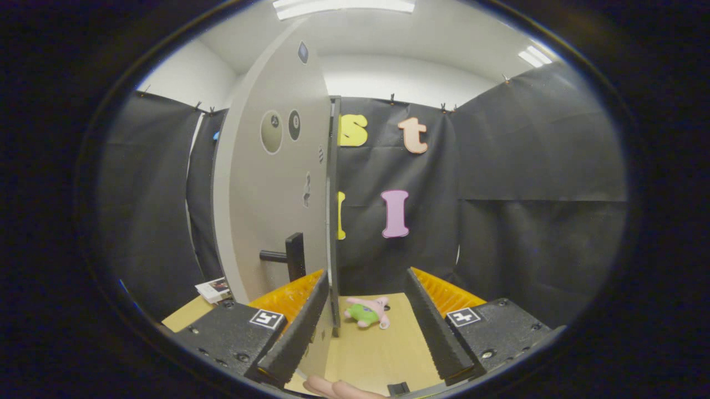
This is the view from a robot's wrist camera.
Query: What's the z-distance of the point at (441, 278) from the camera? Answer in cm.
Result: 115.6 cm
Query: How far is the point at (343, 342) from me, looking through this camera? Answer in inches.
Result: 19.8 in
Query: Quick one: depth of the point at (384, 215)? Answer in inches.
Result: 44.1 in
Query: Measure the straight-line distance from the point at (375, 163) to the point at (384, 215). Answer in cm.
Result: 37.3 cm
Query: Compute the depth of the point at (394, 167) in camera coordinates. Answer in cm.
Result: 111.1 cm
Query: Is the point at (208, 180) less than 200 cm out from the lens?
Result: yes
